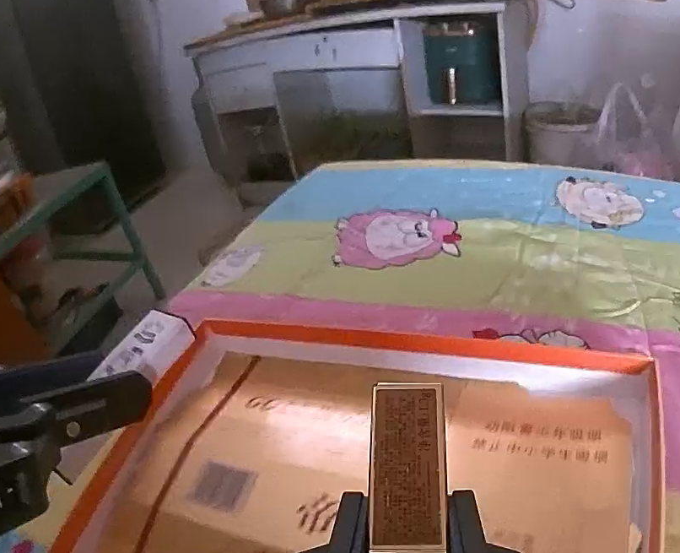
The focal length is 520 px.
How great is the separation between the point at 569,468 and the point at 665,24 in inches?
74.18

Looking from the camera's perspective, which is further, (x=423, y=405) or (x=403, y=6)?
(x=403, y=6)

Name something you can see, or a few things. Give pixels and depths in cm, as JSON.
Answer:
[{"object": "kitchen counter", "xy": [337, 23], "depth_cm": 154.4}, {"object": "orange-rimmed tray", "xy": [422, 344], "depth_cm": 30.2}, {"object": "gold case", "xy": [407, 496], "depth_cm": 10.5}]

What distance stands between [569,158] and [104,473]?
5.366 ft

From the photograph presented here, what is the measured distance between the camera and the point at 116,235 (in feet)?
7.658

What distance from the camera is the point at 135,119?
2641 millimetres

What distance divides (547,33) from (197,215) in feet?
5.355

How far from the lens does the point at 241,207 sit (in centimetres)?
225.6

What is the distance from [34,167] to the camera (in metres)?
2.287

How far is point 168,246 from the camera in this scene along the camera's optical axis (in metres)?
2.121

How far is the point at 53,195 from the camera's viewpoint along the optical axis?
1408 millimetres

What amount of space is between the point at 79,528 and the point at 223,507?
0.303ft

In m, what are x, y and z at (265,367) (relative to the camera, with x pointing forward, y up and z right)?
(0.354, -0.062, -0.052)

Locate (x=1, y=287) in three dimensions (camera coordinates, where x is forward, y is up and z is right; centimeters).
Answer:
(32.5, 0.4, -24.9)

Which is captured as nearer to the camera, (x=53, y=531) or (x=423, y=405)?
(x=423, y=405)

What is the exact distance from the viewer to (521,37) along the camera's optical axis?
155.2cm

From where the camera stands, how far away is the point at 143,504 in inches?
10.68

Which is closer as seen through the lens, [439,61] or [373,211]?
[373,211]
